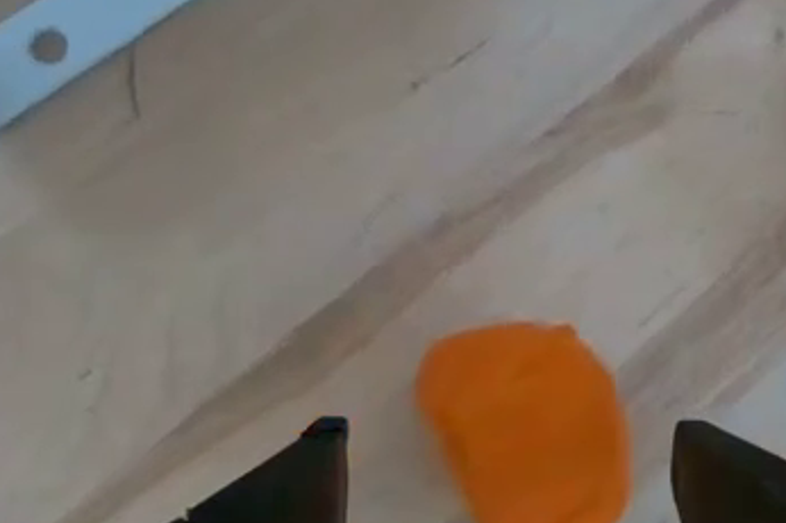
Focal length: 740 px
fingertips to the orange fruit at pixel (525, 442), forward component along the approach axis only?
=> Close to 8 mm.
